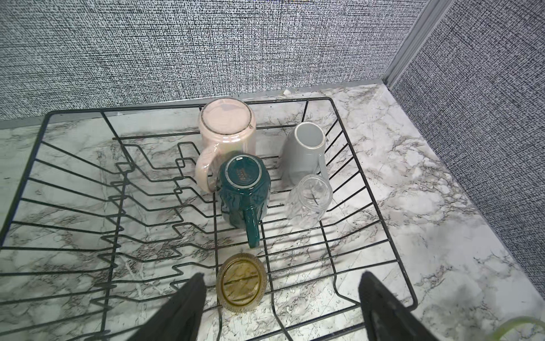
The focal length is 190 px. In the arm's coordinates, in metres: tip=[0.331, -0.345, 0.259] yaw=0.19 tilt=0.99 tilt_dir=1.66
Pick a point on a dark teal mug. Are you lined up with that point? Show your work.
Dark teal mug: pixel (245, 179)
Going straight down, the gripper lands at: (258, 288)
Gap right in the picture ≈ -0.025 m
Gap up in the picture ≈ 0.114 m
Picture right, in the arm's axes = (cos(yaw), sin(yaw)) = (cos(0.19), sin(0.19)) = (0.982, 0.189)
Picture up, in the arm's axes = (-sin(yaw), cos(yaw)) = (-0.189, 0.982)
Move = gap right × picture right + gap up × picture up = -0.025 × (0.982, 0.189) + 0.114 × (-0.189, 0.982) = (-0.046, 0.107) m
Goal = tip + move = (0.331, -0.345) + (-0.046, 0.107) = (0.285, -0.238) m
Distance to move = √((-0.046)² + 0.107²) = 0.116 m
Lined up (within 0.02 m)? 0.116 ≥ 0.02, so no
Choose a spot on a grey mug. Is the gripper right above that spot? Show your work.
Grey mug: pixel (303, 151)
Going straight down, the gripper lands at: (258, 288)
Gap right in the picture ≈ 0.061 m
Gap up in the picture ≈ 0.175 m
Picture right, in the arm's axes = (cos(yaw), sin(yaw)) = (cos(0.19), sin(0.19)) = (0.982, 0.189)
Picture up, in the arm's axes = (-sin(yaw), cos(yaw)) = (-0.189, 0.982)
Move = gap right × picture right + gap up × picture up = 0.061 × (0.982, 0.189) + 0.175 × (-0.189, 0.982) = (0.027, 0.183) m
Goal = tip + move = (0.331, -0.345) + (0.027, 0.183) = (0.358, -0.162) m
Distance to move = √(0.027² + 0.183²) = 0.185 m
Lined up (within 0.02 m)? 0.185 ≥ 0.02, so no
